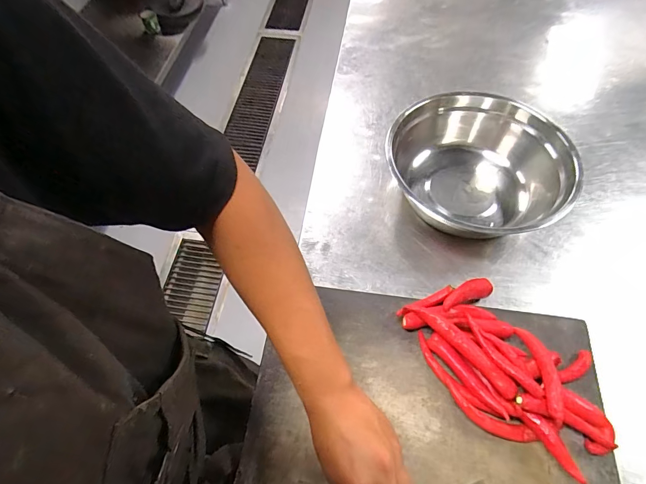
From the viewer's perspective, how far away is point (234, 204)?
0.323 m

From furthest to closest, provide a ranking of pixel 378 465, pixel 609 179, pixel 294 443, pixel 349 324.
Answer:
pixel 609 179 > pixel 349 324 > pixel 294 443 > pixel 378 465

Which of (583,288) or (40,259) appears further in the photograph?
(583,288)

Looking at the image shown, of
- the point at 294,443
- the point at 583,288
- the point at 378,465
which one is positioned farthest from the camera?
the point at 583,288

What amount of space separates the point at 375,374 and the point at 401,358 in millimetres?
36

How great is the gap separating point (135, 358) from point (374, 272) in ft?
1.074

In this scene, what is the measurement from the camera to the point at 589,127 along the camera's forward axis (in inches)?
25.76

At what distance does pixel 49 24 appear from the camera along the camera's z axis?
19.7 centimetres

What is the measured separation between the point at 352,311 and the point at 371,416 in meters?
0.142

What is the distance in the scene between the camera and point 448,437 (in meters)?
0.381

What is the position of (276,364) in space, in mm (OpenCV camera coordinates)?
(-54, 143, 425)

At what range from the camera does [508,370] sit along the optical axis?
382 mm

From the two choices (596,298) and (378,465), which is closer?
(378,465)

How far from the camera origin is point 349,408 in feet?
1.099

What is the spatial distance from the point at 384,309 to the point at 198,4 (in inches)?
101.80

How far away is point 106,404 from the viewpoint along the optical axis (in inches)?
7.33

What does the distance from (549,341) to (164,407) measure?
1.374 ft

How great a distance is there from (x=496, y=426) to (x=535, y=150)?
369mm

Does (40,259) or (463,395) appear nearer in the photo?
(40,259)

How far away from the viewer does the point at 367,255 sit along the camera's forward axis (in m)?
0.519

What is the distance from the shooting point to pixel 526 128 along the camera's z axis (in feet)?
1.764

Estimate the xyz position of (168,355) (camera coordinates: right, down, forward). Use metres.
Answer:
(-0.121, 0.089, 0.286)

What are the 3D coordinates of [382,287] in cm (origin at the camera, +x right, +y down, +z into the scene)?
(7.9, 6.2, 49.5)
